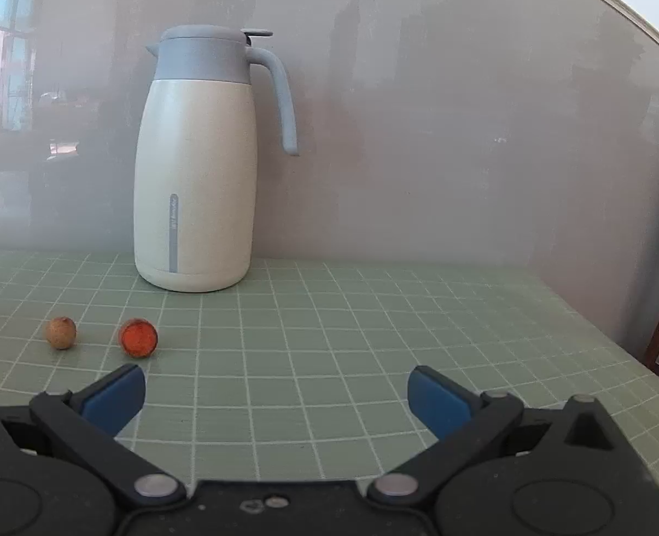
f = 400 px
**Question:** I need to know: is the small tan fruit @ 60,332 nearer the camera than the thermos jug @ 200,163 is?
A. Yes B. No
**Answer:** A. Yes

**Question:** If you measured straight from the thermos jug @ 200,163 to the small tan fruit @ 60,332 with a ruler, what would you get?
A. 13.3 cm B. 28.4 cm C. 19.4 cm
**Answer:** C. 19.4 cm

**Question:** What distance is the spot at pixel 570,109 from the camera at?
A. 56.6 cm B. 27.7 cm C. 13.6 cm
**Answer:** A. 56.6 cm

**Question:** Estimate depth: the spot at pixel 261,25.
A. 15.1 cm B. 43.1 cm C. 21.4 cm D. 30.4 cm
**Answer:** B. 43.1 cm

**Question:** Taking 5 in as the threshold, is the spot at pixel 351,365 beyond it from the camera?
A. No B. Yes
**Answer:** B. Yes

